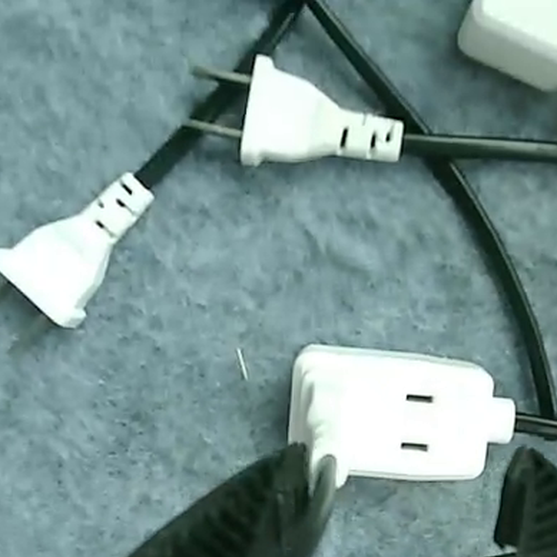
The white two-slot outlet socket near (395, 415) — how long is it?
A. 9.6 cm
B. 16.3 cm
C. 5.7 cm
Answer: C. 5.7 cm
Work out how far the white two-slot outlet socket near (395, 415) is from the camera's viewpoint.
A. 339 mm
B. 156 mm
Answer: B. 156 mm
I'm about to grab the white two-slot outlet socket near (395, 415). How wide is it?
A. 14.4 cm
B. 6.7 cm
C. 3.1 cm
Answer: C. 3.1 cm
